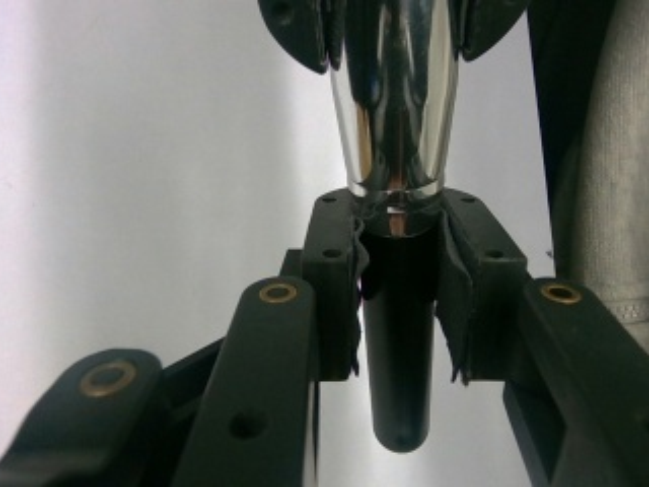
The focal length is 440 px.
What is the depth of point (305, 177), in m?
0.18
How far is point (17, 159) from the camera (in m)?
0.17
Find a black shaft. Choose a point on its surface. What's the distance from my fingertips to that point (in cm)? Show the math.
Where the fingertips would meet: at (404, 268), depth ~ 11.2 cm
Black shaft: at (398, 279), depth ~ 9.5 cm
Ahead = object depth - fingertip depth = 9.5 - 11.2 = -1.7 cm
Right of the fingertips ~ -0.3 cm
Down from the fingertips ~ 0.1 cm
Straight-line distance = sqrt(ahead**2 + right**2 + down**2) = sqrt((-1.7)**2 + (-0.3)**2 + 0.1**2) = 1.7 cm
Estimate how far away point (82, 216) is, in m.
0.17
